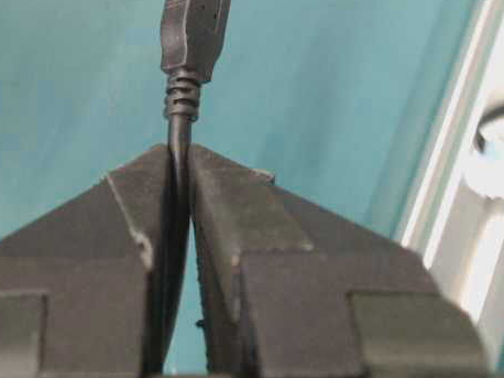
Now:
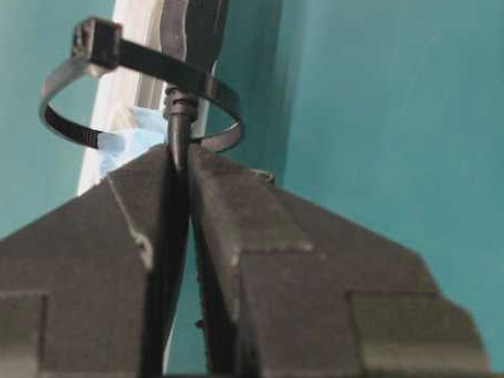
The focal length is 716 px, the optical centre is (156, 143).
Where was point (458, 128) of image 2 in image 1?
out of view
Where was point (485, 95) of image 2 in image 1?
out of view
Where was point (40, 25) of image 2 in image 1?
[397, 39]
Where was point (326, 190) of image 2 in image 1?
out of view
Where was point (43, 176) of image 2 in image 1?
[383, 164]
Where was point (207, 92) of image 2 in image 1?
moved
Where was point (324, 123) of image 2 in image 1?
out of view
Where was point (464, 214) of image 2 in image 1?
out of view
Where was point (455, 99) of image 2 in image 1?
out of view
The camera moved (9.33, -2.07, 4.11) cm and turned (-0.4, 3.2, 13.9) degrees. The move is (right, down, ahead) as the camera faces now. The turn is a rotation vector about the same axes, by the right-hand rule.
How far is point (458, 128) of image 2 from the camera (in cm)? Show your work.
Same point in image 1: out of view, so can't triangulate
Estimated depth ≈ 21.7 cm
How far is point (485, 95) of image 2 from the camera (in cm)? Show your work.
Same point in image 1: out of view, so can't triangulate
Estimated depth ≈ 22.0 cm
